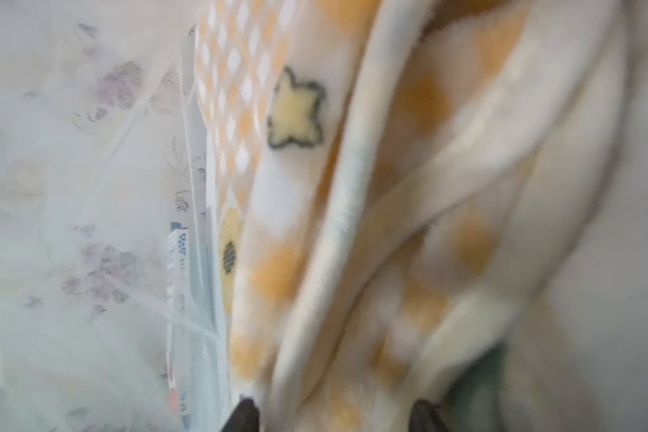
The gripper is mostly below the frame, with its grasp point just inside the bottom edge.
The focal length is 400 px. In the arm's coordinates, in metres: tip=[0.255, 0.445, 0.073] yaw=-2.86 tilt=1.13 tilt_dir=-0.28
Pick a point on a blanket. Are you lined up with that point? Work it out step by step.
Blanket: at (368, 149)
Where the gripper would land if lowered vertically: (380, 406)
Gap right in the picture ≈ 0.014 m, after correcting for the viewing angle (in raw pixels, the point is left of the landing spot)
Gap up in the picture ≈ 0.059 m
Picture right, in the arm's axes = (cos(yaw), sin(yaw)) = (cos(-2.86), sin(-2.86)) = (-0.961, -0.278)
Picture up, in the arm's axes = (-sin(yaw), cos(yaw)) = (0.278, -0.961)
Move = gap right × picture right + gap up × picture up = 0.014 × (-0.961, -0.278) + 0.059 × (0.278, -0.961) = (0.003, -0.061) m
New position = tip + move = (0.255, 0.445) + (0.003, -0.061) = (0.258, 0.384) m
Length of the move = √(0.003² + (-0.061)²) = 0.061 m
Lined up (within 0.02 m)? 0.061 ≥ 0.02, so no
